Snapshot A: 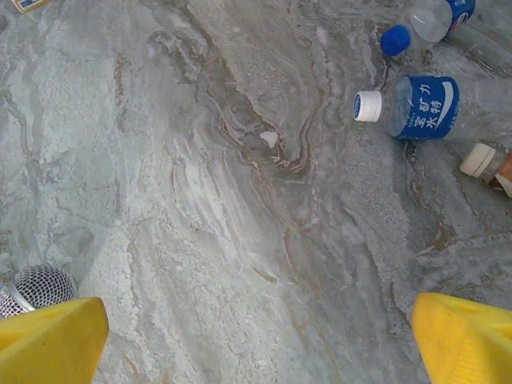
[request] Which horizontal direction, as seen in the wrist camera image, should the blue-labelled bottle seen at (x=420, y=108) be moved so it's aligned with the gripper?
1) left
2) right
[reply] 1) left
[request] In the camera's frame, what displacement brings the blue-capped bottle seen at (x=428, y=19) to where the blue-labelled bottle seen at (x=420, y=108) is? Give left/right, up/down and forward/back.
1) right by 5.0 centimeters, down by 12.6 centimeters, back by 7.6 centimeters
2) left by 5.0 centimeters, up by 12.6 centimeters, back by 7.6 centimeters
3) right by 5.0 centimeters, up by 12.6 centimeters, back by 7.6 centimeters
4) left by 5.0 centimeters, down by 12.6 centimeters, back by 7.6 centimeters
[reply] 4) left by 5.0 centimeters, down by 12.6 centimeters, back by 7.6 centimeters
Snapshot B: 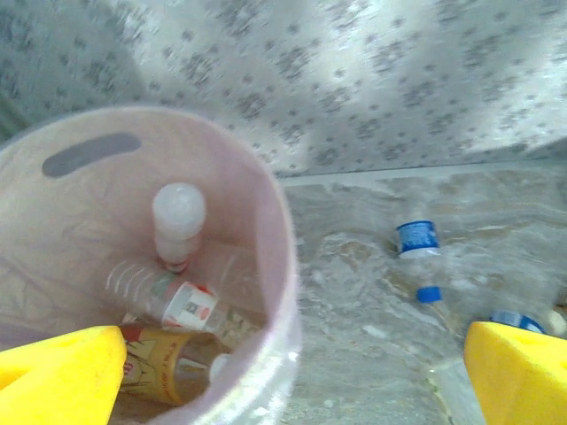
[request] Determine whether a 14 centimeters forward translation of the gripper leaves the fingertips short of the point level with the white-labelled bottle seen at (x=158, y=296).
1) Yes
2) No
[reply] 1) Yes
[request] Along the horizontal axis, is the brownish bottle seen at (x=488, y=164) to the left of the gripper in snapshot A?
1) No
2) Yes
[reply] 1) No
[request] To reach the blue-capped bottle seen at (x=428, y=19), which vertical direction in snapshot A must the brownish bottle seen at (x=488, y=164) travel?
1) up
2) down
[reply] 1) up
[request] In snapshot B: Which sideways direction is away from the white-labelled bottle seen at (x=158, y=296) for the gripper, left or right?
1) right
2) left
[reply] 1) right
